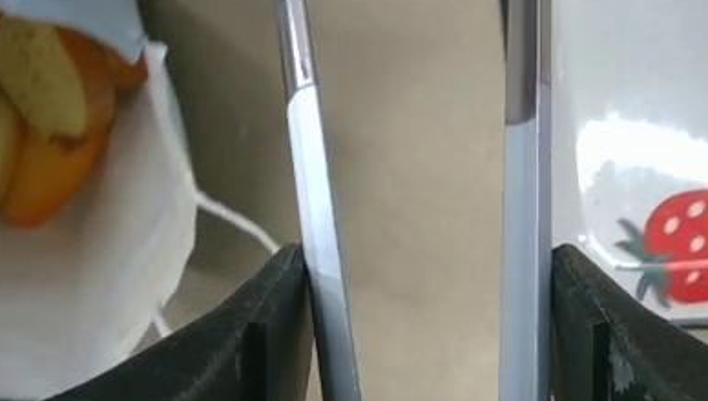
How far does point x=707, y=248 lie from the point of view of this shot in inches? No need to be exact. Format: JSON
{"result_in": 12}
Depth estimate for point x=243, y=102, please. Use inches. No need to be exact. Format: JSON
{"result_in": 20}
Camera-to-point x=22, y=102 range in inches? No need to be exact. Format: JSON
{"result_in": 24}
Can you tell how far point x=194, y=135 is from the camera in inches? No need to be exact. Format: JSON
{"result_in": 22}
